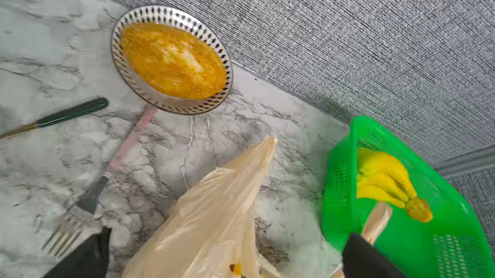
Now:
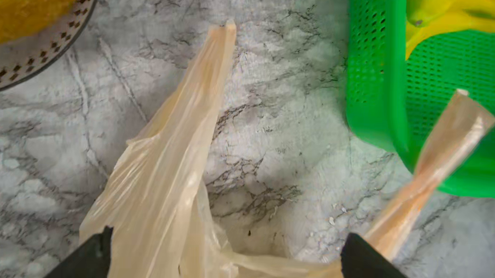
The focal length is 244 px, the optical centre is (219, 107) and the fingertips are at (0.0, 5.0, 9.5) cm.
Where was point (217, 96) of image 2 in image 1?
[266, 166]
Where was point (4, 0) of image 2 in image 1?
[197, 82]
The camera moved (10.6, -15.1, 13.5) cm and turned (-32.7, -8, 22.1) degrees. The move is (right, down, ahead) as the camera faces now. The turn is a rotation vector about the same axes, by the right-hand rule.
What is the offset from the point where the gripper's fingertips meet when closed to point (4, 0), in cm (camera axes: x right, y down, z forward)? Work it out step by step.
In image 1: (197, 82)
Lens distortion: small
Corrected for the turn = (197, 82) rotated by (32.7, 8, -22.1) degrees = (189, -75)
Shift in x = 189 - 4 = 185 px
Pixels from centre = 189 - 219 = -30 px
Depth = (focal length * move right - pixels from centre * move ahead) / shift = (244 * 10.6 - (-30) * 13.5) / 185 = (2586.4 - (-405)) / 185 = 2991.4 / 185 = 16.2 cm
Right of the camera: about -14.4 cm
Down from the camera: about -6.7 cm
From the fingertips = (right, down, depth) - fingertips = (-14.4, -6.7, 16.2) - (0.0, 5.0, 9.5) = (-14.4, -11.7, 6.7) cm
Would the fingertips close on that exact spot? no
